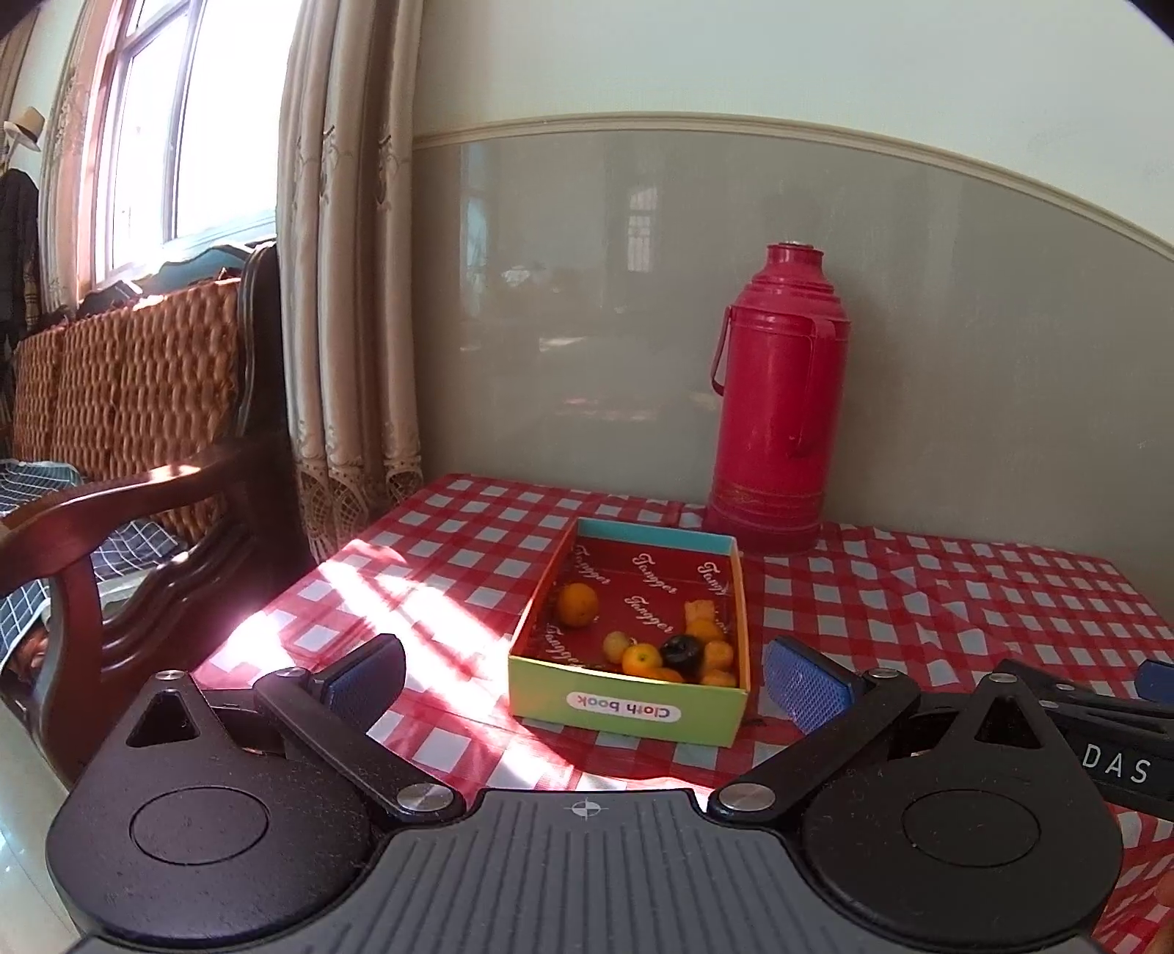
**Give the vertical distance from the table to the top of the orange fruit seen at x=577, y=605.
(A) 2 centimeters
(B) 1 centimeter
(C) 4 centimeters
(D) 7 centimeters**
(C)

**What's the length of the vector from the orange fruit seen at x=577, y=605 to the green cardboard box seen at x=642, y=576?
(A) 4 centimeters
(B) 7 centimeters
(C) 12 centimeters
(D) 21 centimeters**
(C)

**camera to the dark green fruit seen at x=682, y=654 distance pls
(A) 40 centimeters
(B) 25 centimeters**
(A)

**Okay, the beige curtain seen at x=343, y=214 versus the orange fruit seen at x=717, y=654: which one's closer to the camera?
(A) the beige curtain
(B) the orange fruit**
(B)

